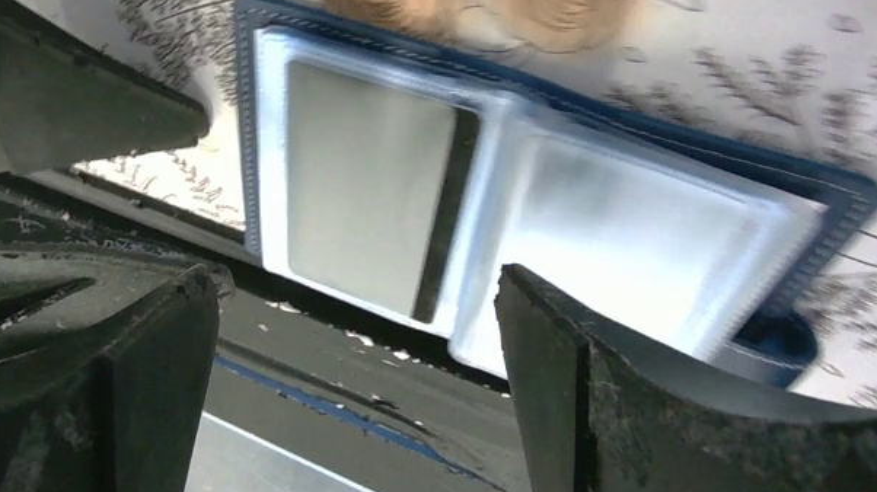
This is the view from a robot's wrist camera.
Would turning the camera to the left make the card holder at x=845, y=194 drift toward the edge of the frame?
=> Yes
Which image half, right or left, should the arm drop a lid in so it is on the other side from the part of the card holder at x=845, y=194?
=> Left
